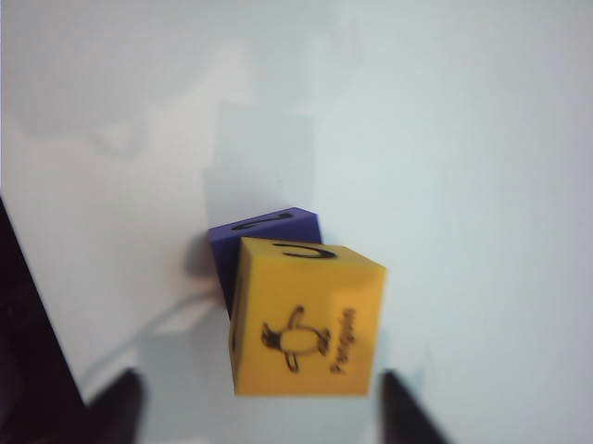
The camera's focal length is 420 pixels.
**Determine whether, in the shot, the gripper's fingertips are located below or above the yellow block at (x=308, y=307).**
The gripper's fingertips appear below the yellow block at (x=308, y=307) in the shot.

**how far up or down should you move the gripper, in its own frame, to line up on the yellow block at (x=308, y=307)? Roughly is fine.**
It's 2 centimeters down.

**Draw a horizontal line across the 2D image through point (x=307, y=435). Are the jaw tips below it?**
No.

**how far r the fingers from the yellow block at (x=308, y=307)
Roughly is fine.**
Close to 5 centimeters.

